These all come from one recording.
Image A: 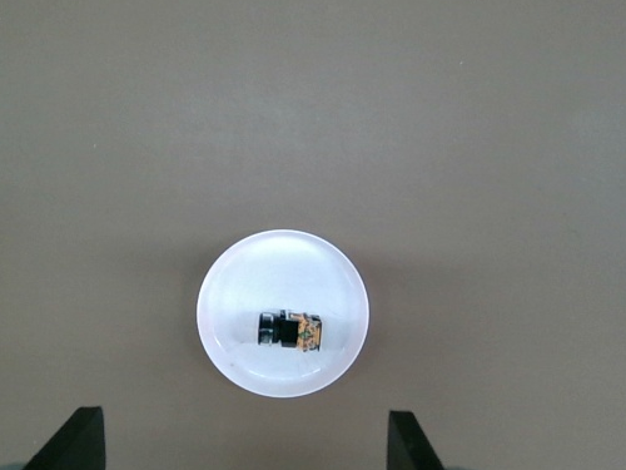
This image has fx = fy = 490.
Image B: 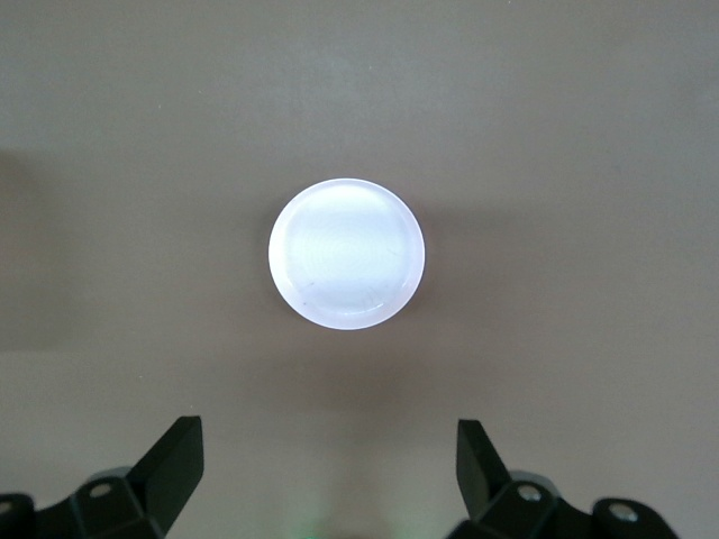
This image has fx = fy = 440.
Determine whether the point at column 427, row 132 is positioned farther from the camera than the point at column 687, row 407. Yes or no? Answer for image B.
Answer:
No.
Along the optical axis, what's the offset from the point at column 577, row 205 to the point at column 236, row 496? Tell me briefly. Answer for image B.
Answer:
Close to 122 mm.
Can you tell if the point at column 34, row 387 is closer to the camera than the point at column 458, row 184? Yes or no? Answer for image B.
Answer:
No.
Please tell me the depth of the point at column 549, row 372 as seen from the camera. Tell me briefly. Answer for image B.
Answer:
Depth: 577 mm.
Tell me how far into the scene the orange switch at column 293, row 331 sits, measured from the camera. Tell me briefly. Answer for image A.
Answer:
507 mm or so.
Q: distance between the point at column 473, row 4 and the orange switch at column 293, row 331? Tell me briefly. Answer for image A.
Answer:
389 mm or so.
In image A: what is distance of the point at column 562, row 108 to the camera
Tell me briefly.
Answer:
I'd estimate 533 mm.
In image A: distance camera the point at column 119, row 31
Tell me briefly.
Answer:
About 499 mm from the camera.
